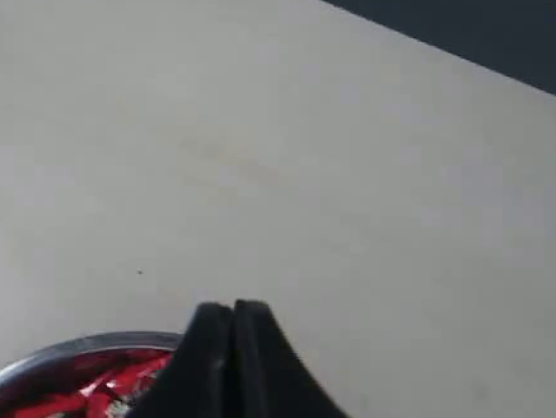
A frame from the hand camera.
**Question:** Estimate the distance between the camera and the spot at 476,263. Use m. Round it. Use a full sentence.
**Answer:** The spot at 476,263 appears at a camera distance of 0.39 m.

**Question:** Quick one: the spot at 14,107 or the spot at 360,372, which is farther out from the camera? Use a full sentence.
**Answer:** Between the spot at 360,372 and the spot at 14,107, the more distant from the lens is the spot at 14,107.

**Question:** Estimate the camera's range to the spot at 210,100. Use m. Round it. Use a full sentence.
**Answer:** Seen from the camera, the spot at 210,100 lies at a depth of 0.43 m.

**Question:** Please tell me the depth of the spot at 224,361 as seen from the camera. Use m. Round it. Use a full sentence.
**Answer:** The z-distance from the camera to the spot at 224,361 is 0.09 m.

**Question:** Does the spot at 222,293 lie beyond 0.9 m of the camera? Write 1 for yes and 0 for no.
**Answer:** 0

